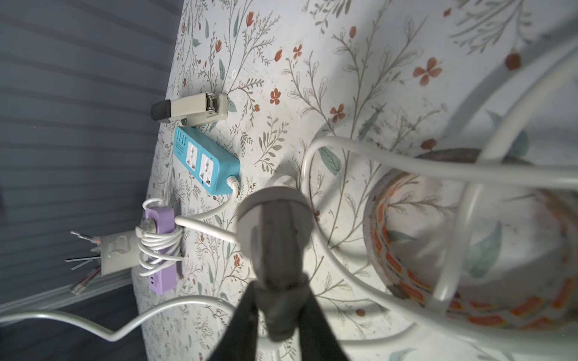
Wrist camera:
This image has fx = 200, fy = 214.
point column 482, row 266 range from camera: 110 mm
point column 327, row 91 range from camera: 176 mm
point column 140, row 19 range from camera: 389 mm
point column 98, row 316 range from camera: 741 mm
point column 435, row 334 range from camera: 127 mm
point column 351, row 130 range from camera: 163 mm
